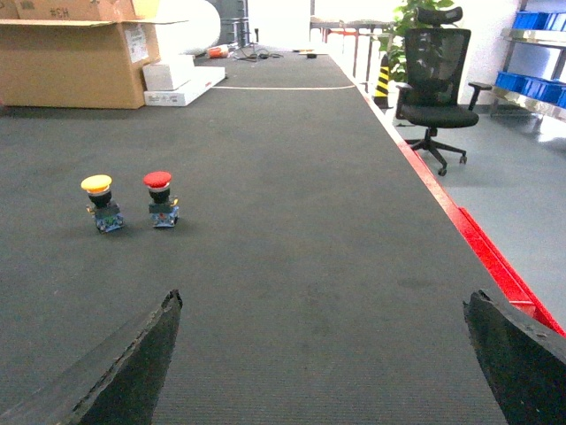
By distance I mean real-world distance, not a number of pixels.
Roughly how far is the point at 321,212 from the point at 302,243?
0.099 meters

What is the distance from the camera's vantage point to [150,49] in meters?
1.191

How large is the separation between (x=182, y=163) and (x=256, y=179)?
0.183 m

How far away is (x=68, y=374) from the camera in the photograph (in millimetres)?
67

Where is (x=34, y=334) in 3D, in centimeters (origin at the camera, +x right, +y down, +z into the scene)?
(-26.1, 11.7, 36.3)

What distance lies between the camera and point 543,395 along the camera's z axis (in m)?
0.075

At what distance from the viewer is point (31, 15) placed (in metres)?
1.047

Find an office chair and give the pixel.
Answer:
(433,80)

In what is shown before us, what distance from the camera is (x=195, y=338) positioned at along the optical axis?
0.360 meters

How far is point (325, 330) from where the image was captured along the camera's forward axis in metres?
0.370

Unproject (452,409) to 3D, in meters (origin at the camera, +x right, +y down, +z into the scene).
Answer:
(0.140, 0.162, 0.302)

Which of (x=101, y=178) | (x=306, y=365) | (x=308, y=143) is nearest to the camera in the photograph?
(x=306, y=365)

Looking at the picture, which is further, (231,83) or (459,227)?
(231,83)

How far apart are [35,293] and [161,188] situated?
196 millimetres

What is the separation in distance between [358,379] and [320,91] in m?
1.244

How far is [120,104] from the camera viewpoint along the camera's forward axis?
1.131 metres

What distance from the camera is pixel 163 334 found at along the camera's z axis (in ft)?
0.288

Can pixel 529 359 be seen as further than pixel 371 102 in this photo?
No
